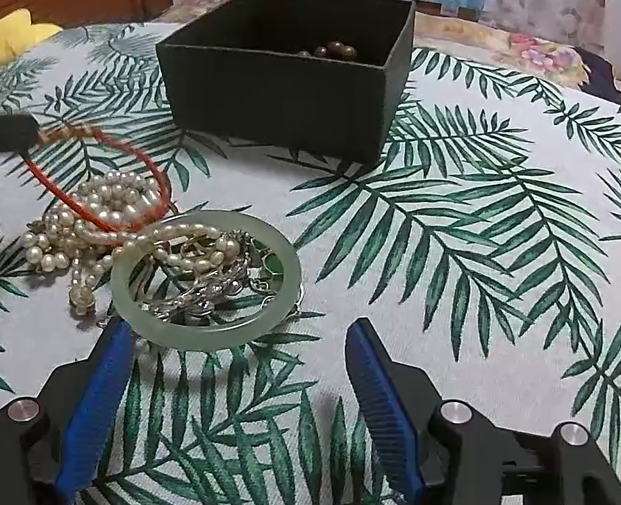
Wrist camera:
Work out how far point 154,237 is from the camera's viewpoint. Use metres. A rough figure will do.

0.16 m

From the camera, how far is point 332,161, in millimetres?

225 mm

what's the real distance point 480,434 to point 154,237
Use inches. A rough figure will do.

5 in

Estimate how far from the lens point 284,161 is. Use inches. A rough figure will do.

9 in

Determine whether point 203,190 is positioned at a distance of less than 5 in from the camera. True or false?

False

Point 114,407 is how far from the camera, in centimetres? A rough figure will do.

9 cm

